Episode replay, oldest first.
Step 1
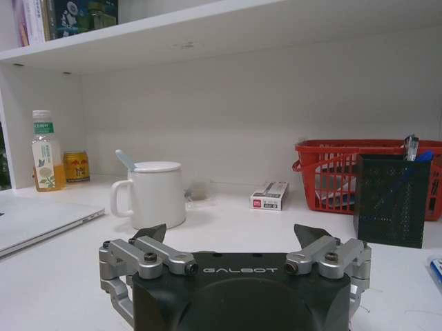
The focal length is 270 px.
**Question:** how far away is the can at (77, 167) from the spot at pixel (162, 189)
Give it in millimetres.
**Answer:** 469 millimeters

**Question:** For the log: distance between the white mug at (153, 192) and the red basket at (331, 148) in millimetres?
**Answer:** 288 millimeters

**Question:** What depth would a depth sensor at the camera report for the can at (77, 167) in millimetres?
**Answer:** 754 millimeters

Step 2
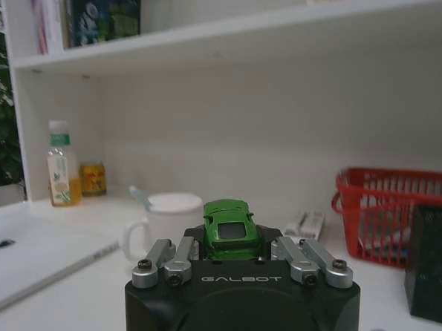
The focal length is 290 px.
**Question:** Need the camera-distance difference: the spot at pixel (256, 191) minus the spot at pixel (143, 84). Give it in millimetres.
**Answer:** -119 millimeters

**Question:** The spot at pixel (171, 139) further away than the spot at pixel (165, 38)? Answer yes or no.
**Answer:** yes

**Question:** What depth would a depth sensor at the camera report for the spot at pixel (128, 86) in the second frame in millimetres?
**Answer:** 831 millimeters

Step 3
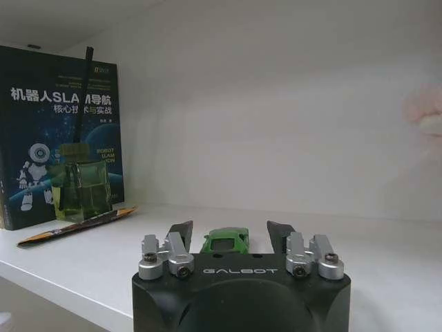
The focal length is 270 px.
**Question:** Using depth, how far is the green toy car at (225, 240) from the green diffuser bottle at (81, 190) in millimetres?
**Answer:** 259 millimeters

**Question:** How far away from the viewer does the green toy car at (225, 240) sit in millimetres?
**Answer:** 217 millimeters

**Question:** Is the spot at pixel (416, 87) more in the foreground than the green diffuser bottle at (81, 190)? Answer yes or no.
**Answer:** yes

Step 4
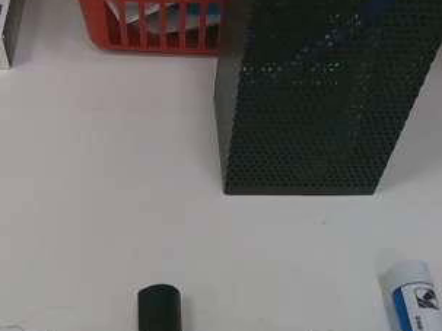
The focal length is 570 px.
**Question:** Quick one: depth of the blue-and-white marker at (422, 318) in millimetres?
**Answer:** 218 millimeters

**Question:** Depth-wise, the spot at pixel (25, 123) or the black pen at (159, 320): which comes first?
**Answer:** the black pen at (159, 320)

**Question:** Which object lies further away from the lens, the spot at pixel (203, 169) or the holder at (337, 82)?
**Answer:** the spot at pixel (203, 169)

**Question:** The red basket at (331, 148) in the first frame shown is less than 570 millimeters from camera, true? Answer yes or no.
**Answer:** yes

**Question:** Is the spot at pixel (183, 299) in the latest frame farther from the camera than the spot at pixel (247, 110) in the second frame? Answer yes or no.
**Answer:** no

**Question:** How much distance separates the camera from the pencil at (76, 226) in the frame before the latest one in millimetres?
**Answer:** 348 millimeters

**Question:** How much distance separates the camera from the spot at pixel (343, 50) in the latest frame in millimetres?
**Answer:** 219 millimeters

